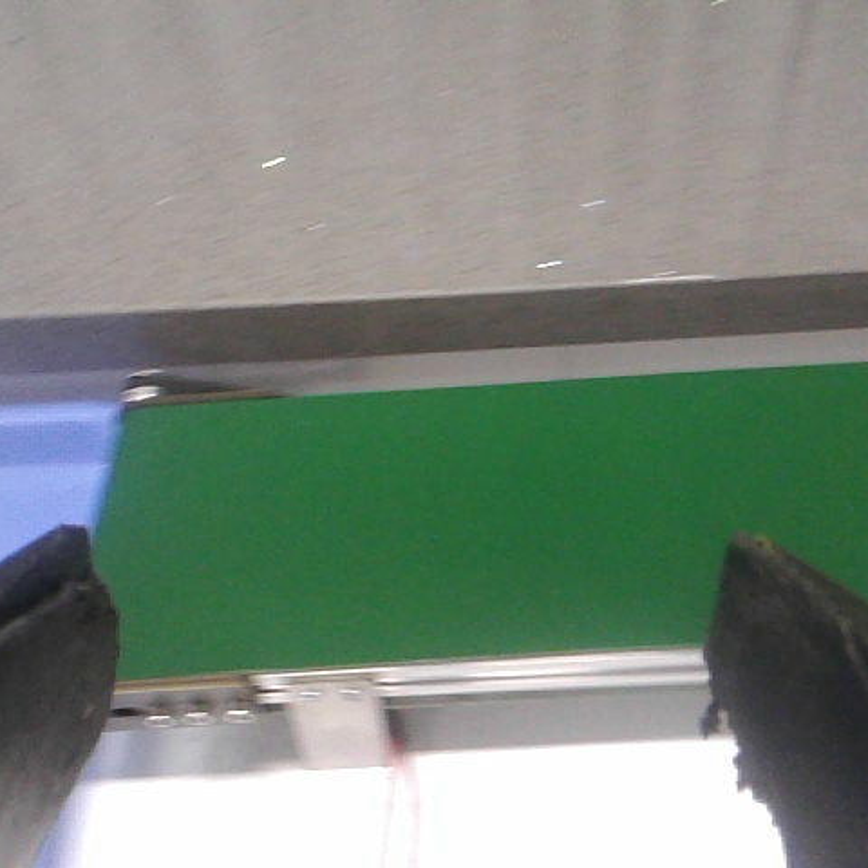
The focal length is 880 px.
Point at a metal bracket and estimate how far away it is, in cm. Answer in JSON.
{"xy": [337, 715], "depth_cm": 33.8}
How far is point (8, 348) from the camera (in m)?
0.466
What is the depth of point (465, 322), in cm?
46.3
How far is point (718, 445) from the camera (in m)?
0.397
